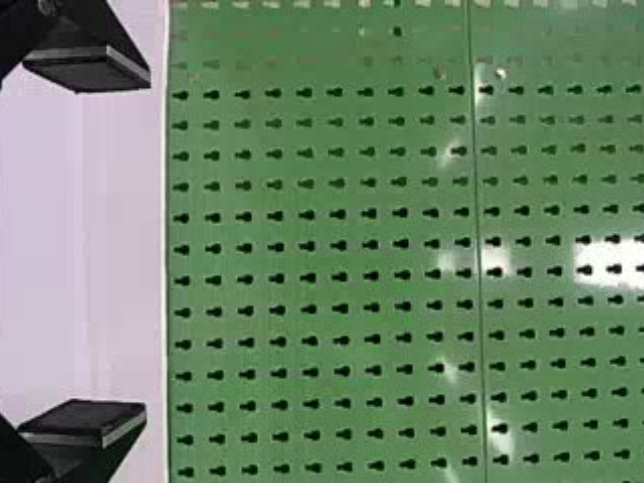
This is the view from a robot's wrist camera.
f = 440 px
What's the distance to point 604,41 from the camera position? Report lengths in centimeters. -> Its depth is about 62.6 cm.
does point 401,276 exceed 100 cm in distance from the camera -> No
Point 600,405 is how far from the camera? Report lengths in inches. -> About 23.3 in.
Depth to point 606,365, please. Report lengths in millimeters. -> 593 mm.
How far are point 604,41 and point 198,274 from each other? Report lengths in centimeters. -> I'd say 69.9 cm.
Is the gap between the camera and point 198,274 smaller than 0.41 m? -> No
